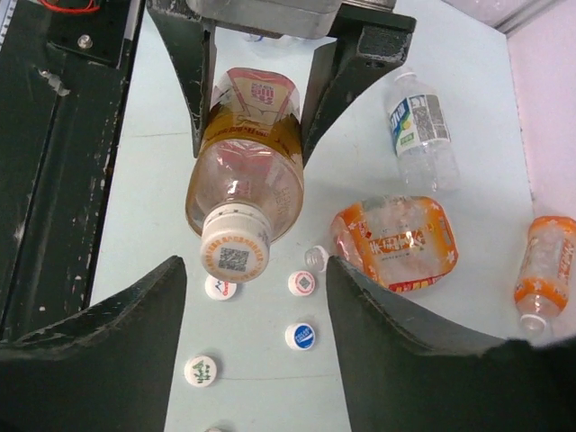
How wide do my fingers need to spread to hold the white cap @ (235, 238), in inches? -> 1.1 in, roughly.
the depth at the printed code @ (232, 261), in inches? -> Somewhere near 6.4 in.
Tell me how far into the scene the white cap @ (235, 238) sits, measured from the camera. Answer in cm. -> Roughly 15.7 cm.
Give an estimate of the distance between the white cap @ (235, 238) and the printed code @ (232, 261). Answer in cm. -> Best guess: 1.2 cm.
